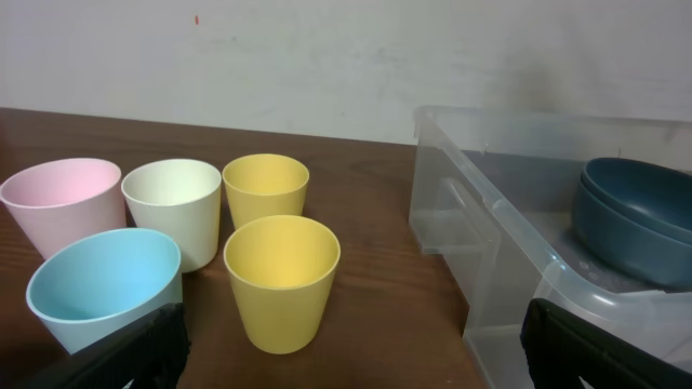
If the yellow cup at pixel [282, 250] and the pale white cup at pixel [171, 187] were both pushed leftward across the camera's view, which of the yellow cup at pixel [282, 250] or the pale white cup at pixel [171, 187] would be in the lead?
the pale white cup
Splitting the image with a vertical line between the yellow cup at pixel [282, 250] and the pale white cup at pixel [171, 187], is the pale white cup at pixel [171, 187] in the left or right part?
left
Say the blue bowl at pixel [640, 252] is blown leftward. Does it drift toward the edge or the middle of the image?
the middle
